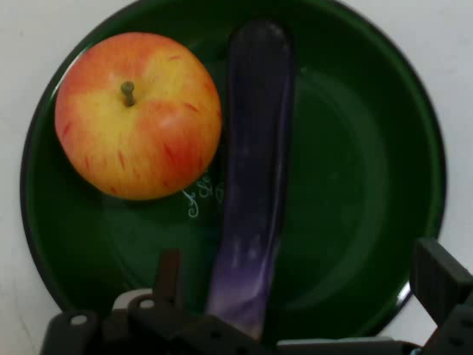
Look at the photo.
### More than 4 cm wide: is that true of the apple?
yep

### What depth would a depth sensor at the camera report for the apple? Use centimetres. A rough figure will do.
24 cm

